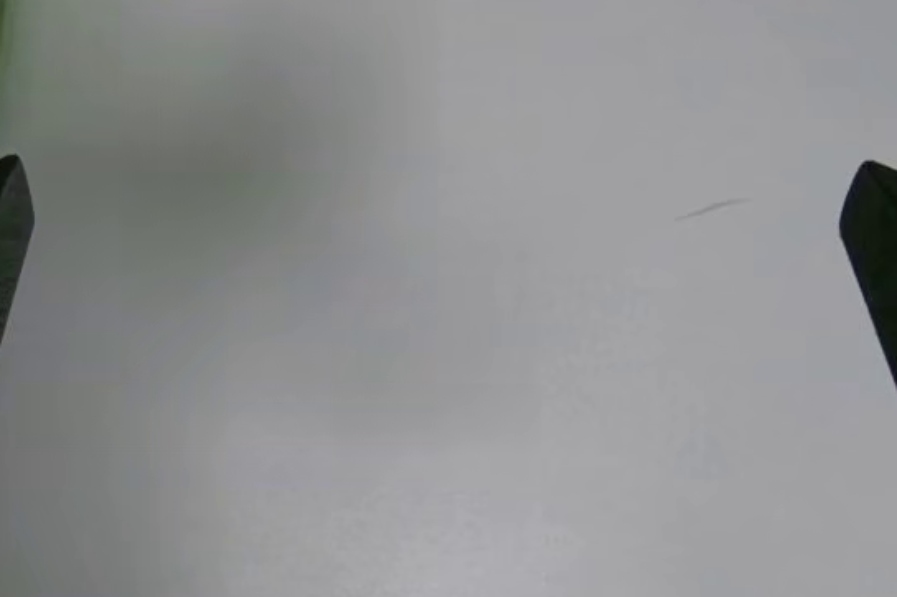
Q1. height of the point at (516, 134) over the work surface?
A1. 0.000 m.

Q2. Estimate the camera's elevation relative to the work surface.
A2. 0.286 m.

